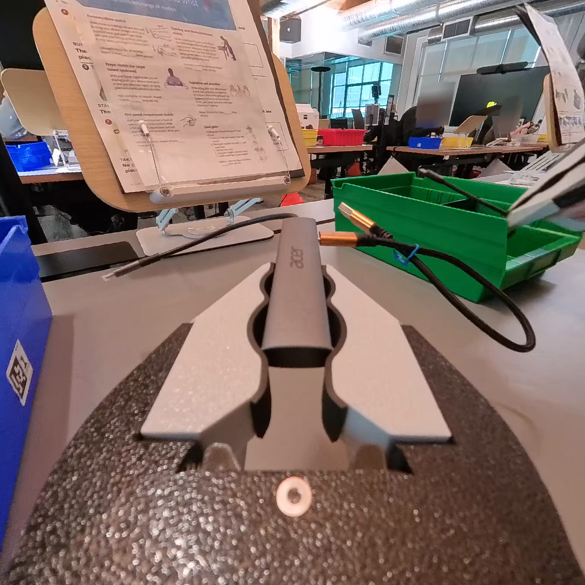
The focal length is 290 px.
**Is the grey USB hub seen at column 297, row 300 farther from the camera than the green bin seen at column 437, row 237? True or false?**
false

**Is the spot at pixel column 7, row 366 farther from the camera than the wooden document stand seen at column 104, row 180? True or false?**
false

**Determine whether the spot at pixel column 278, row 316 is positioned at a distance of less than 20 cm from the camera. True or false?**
true

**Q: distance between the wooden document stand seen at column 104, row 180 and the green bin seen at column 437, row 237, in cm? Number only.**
40.4

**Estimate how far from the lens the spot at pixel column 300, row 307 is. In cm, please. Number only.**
10.0

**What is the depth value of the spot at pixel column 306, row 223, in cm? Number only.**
17.1

